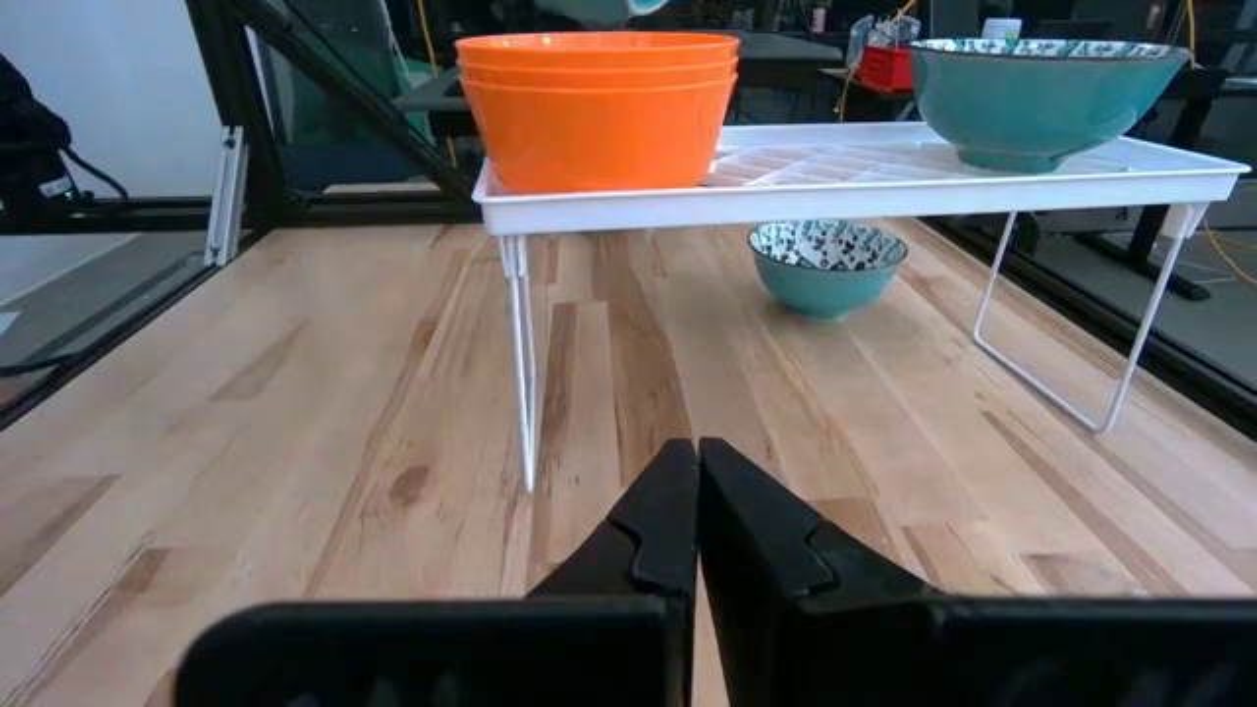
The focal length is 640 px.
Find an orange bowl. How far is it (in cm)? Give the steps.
Position in the image: (574, 140)
Opposite edges: (482, 135), (718, 134)
Span in pixels = sqrt((718 - 482)^2 + (135 - 134)^2) = 236 px
Real span: about 10.3 cm
Distance from the camera = focal length * real span / span in pixels = 640 * 10.3 / 236 = 27.9 cm
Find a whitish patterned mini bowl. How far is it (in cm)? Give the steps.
Position in the image: (839, 275)
Opposite edges: (757, 269), (896, 269)
Span in pixels = 896 - 757 = 139 px
Real span: about 9.9 cm
Distance from the camera = focal length * real span / span in pixels = 640 * 9.9 / 139 = 45.6 cm
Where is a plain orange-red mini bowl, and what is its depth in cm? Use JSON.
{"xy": [653, 77], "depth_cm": 24.4}
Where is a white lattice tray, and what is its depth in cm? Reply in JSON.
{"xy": [792, 169], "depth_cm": 32.8}
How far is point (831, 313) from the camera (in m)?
0.486
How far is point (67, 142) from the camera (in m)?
0.645
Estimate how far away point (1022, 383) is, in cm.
42.0
